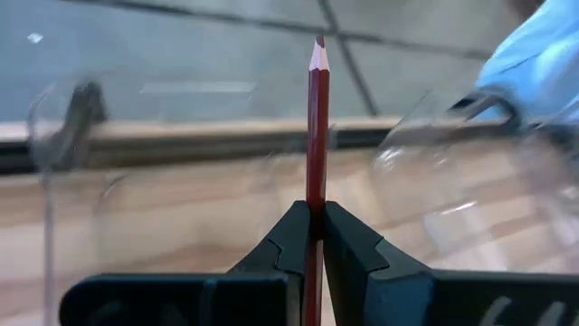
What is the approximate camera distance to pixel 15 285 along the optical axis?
0.606ft

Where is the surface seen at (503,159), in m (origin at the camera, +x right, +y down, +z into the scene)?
(0.334, -0.009, 0.457)

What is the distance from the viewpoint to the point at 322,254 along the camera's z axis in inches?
3.91

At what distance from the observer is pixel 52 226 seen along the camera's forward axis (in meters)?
0.21

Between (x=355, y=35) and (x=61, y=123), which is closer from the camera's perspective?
(x=61, y=123)

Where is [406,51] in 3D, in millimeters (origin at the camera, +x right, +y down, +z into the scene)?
(881, -876, 2232)

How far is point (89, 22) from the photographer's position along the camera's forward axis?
134.3 cm

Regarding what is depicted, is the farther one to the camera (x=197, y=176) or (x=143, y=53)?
(x=143, y=53)

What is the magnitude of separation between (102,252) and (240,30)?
171.1 cm

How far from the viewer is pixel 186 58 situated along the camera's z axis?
1451mm

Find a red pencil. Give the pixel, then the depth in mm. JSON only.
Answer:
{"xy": [317, 119], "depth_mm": 100}

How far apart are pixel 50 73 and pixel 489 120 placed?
4.905 ft

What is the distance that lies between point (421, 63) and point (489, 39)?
4.277ft

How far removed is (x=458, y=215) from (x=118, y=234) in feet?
1.20

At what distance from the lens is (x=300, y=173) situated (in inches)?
11.96

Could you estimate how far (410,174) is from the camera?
0.36 metres

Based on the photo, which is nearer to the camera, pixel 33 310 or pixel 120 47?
pixel 33 310

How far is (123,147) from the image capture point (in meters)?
0.23
